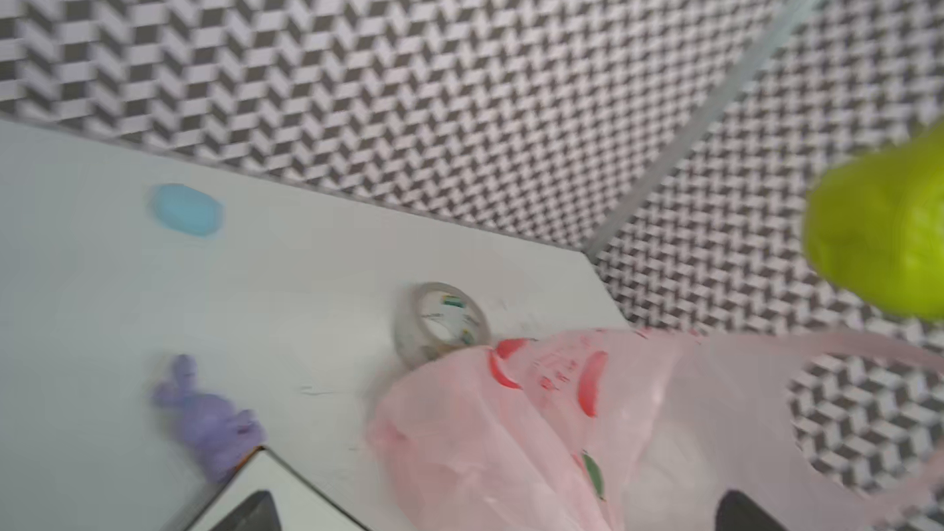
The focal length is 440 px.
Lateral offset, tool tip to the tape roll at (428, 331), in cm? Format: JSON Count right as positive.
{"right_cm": -5}
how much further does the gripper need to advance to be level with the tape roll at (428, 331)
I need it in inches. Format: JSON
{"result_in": 13}
